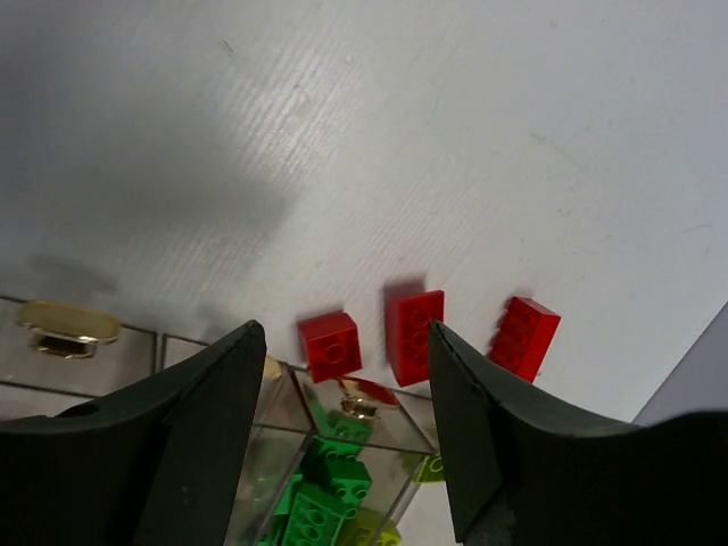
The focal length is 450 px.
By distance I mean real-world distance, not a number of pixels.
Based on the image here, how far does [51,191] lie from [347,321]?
16.3cm

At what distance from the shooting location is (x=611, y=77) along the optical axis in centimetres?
29.1

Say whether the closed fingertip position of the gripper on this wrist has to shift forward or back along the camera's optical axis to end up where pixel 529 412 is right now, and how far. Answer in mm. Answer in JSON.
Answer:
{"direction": "back", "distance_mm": 75}

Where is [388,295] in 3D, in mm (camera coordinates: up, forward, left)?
(-10, 290, -16)

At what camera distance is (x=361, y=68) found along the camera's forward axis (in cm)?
23.2

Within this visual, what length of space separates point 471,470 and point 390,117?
20.4 cm

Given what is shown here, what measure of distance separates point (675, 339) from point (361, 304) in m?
0.339

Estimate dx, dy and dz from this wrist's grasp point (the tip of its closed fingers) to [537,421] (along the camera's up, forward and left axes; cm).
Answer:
(-0.5, -8.2, -3.3)

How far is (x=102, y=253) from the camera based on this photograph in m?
0.219

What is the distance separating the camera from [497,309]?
330 millimetres

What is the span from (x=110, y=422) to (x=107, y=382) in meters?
0.212

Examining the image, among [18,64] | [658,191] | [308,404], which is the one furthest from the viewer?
[658,191]

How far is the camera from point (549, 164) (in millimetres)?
298

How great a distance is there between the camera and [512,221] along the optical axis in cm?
30.4

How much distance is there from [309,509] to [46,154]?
9.35 inches

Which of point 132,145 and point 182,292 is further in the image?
point 182,292

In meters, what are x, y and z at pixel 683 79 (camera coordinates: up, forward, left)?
(0.143, 0.313, -0.227)

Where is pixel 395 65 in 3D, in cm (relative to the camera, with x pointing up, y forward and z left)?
(11.5, 23.8, -1.6)

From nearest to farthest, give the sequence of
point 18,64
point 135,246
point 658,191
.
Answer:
point 18,64
point 135,246
point 658,191

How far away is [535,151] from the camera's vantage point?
0.291 m

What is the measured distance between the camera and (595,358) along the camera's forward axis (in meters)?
0.394

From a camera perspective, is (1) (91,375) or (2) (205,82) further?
(1) (91,375)

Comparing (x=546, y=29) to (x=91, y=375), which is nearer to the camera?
(x=91, y=375)

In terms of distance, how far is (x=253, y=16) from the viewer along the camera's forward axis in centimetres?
20.5

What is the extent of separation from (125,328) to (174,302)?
2.8cm

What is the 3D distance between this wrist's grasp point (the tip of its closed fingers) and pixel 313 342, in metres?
0.115

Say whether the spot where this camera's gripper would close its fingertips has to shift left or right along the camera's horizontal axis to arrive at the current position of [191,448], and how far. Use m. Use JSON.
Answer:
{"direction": "left", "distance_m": 0.027}
